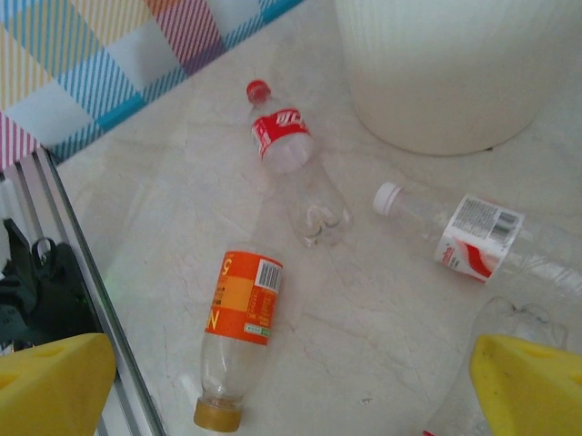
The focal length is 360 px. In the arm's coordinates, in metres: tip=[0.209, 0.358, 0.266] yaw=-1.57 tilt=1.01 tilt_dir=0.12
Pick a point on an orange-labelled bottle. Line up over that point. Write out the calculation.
Orange-labelled bottle: at (243, 299)
Where the gripper would land: (350, 406)
Gap right in the image ≈ -0.080 m
Gap up in the image ≈ 0.081 m
Image right, in the arm's axes = (cos(yaw), sin(yaw)) = (cos(-1.57), sin(-1.57)) = (0.001, -1.000)
Image up, in the arm's axes = (-sin(yaw), cos(yaw)) = (1.000, 0.001)
Move = gap right × image right + gap up × image up = -0.080 × (0.001, -1.000) + 0.081 × (1.000, 0.001) = (0.081, 0.080) m
Target = tip + move = (0.209, 0.358) + (0.081, 0.080) = (0.290, 0.438) m
Distance to move = √(0.081² + 0.080²) = 0.114 m
Lined up before moving (within 0.02 m)? 0.114 ≥ 0.02, so no
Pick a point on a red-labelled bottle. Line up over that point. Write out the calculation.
Red-labelled bottle: at (285, 132)
Where the gripper would land: (350, 406)
Gap right in the image ≈ -0.041 m
Gap up in the image ≈ 0.263 m
Image right, in the arm's axes = (cos(yaw), sin(yaw)) = (cos(-1.57), sin(-1.57)) = (0.001, -1.000)
Image up, in the arm's axes = (-sin(yaw), cos(yaw)) = (1.000, 0.001)
Move = gap right × image right + gap up × image up = -0.041 × (0.001, -1.000) + 0.263 × (1.000, 0.001) = (0.263, 0.041) m
Target = tip + move = (0.209, 0.358) + (0.263, 0.041) = (0.472, 0.399) m
Distance to move = √(0.263² + 0.041²) = 0.266 m
Lined up before moving (within 0.02 m)? 0.266 ≥ 0.02, so no
